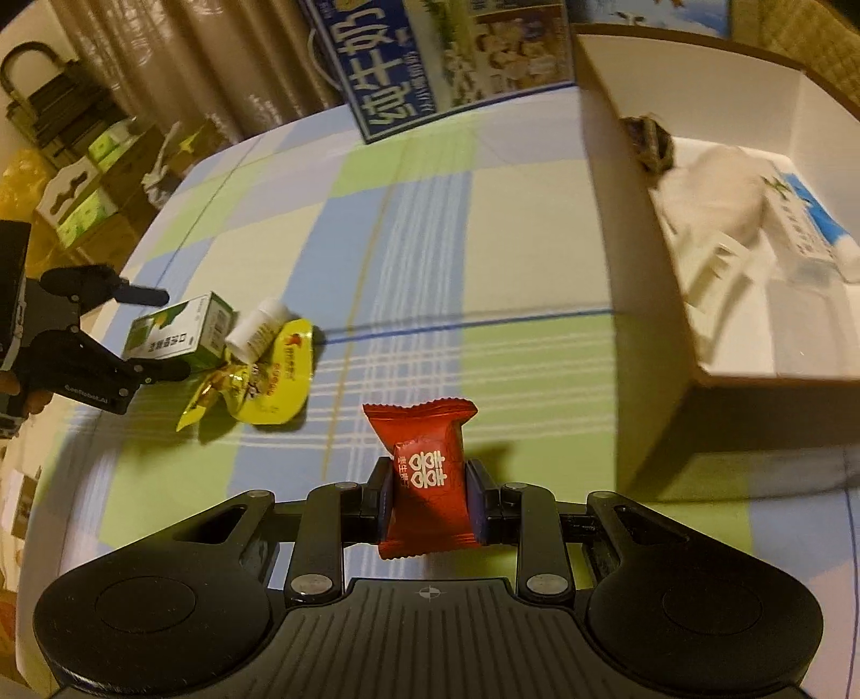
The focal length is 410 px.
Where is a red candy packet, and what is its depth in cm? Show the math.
Location: (422, 437)
Edges: (419, 405), (435, 551)
Apparent size = √((435 − 419)² + (551 − 405)²) = 147 px
Real size ≈ 5.2 cm
Depth = focal length × real size / apparent size = 410 × 5.2 / 147 = 14.5 cm
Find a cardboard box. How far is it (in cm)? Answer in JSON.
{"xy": [192, 328], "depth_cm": 27.5}
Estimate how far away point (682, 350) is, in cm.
7.9
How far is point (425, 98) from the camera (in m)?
0.38
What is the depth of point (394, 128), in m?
0.40
